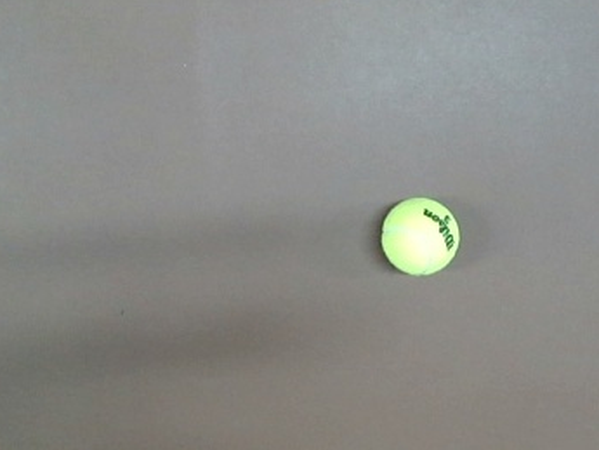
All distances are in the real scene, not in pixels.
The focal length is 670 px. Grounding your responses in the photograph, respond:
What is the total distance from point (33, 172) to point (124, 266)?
11.7cm

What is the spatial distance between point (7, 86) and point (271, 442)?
411mm

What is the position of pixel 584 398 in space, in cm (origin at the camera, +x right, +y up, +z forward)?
(27.9, -17.0, 63.7)

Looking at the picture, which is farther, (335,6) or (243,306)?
(243,306)

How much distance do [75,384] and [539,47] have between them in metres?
0.54

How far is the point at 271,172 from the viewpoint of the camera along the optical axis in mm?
619

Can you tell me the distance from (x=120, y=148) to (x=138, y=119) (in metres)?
0.03

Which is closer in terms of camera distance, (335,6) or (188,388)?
(335,6)

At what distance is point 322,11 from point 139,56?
167 mm

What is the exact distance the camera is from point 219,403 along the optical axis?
25.78 inches

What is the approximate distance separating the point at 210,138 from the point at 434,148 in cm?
20.4

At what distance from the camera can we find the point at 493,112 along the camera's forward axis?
601 millimetres

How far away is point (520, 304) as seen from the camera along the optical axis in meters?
0.63

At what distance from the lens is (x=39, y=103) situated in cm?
61.8

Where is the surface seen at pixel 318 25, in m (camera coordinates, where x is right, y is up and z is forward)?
(0.018, 0.177, 0.597)

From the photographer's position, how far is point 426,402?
645mm

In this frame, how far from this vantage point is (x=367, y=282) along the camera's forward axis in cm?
63.0

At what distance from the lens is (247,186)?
2.039 ft

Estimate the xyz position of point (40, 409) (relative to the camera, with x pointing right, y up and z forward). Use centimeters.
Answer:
(-24.9, -17.8, 66.3)

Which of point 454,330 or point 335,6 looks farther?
point 454,330

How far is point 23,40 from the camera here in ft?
2.00
